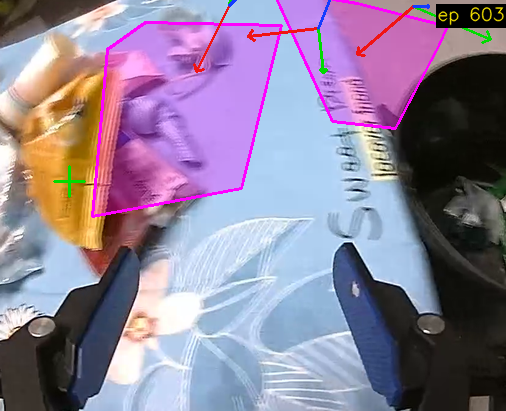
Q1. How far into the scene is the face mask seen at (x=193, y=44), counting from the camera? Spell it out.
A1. thirty-four centimetres

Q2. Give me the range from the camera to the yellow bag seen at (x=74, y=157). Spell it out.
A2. twenty-one centimetres

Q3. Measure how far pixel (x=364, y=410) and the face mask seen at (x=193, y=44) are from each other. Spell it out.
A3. thirty-four centimetres

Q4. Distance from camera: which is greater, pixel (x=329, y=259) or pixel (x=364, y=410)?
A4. pixel (x=329, y=259)

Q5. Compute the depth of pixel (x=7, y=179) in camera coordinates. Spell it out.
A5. twenty-eight centimetres

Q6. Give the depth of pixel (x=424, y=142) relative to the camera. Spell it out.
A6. twenty-nine centimetres

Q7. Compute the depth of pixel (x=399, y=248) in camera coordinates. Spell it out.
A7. twenty-two centimetres

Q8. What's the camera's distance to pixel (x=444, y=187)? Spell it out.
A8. thirty-seven centimetres

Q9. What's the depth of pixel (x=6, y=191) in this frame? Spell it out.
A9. twenty-eight centimetres

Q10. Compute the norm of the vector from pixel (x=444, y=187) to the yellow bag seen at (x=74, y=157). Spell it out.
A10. thirty-six centimetres

